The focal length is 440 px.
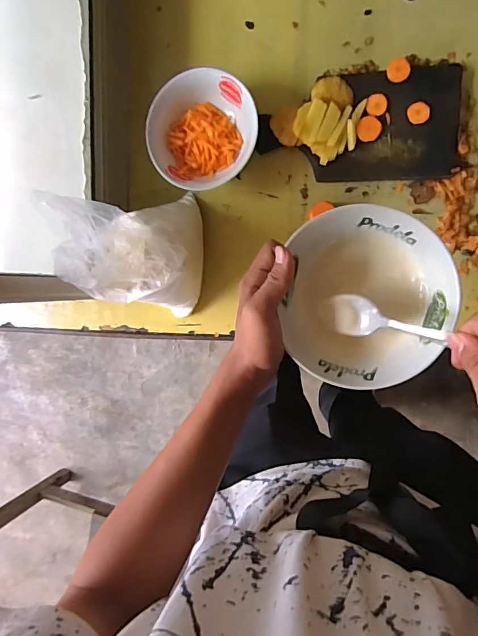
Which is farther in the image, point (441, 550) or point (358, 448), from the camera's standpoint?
point (358, 448)

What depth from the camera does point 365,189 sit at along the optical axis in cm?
61.4

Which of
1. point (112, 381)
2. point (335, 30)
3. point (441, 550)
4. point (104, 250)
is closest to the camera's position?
point (441, 550)

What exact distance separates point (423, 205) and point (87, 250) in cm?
44.0

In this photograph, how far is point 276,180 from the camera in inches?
25.33

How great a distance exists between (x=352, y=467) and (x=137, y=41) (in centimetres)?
67.7

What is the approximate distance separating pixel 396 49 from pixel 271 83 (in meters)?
0.17

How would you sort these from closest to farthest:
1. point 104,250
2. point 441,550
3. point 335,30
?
point 441,550 < point 104,250 < point 335,30

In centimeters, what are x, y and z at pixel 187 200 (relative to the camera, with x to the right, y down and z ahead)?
(-7.7, -17.6, 66.4)

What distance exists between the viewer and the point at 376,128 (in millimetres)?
593

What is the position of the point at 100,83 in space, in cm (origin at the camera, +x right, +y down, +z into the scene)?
(-19.5, -33.1, 62.2)

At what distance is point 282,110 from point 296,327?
36.1 cm

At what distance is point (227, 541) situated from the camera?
0.35 meters

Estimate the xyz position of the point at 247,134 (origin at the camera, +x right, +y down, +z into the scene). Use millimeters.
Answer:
(12, -255, 610)

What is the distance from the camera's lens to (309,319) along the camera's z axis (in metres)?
0.42

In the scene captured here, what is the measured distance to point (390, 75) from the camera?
586 millimetres

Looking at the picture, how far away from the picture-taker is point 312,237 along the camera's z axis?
1.330ft

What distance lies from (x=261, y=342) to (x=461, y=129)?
435 mm

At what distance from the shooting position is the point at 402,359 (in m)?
0.39

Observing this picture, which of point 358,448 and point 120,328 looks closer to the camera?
point 358,448

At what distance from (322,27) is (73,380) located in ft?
4.81

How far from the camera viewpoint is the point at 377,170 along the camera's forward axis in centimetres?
60.6

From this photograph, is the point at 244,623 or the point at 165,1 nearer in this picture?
the point at 244,623
